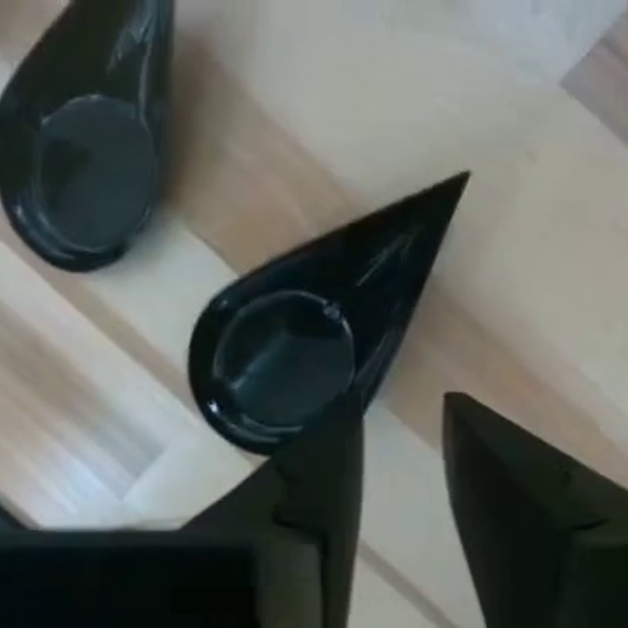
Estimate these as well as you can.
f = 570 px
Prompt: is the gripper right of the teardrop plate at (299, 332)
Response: Yep

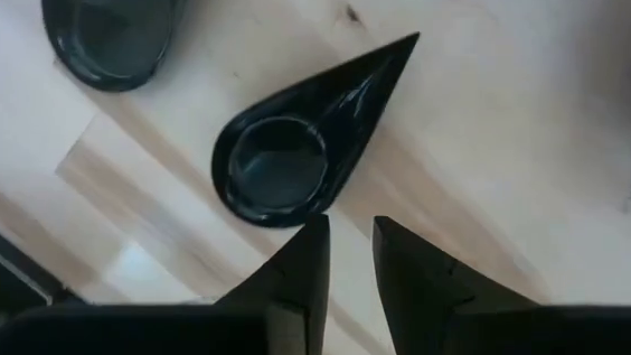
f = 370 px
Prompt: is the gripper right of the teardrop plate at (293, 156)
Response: Yep

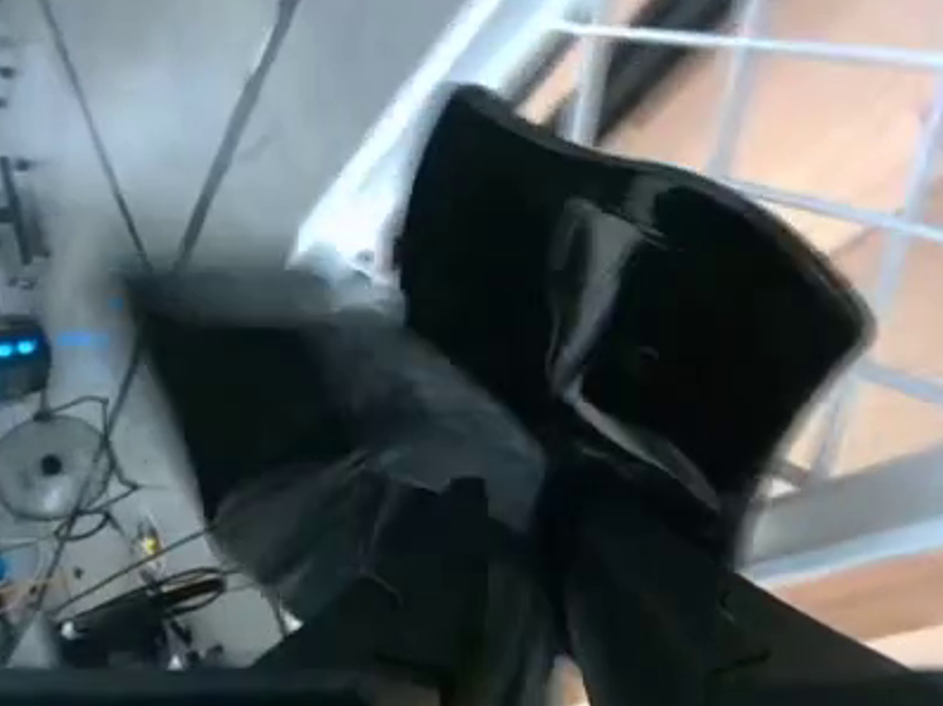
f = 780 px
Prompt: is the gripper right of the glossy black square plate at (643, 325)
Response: Nope

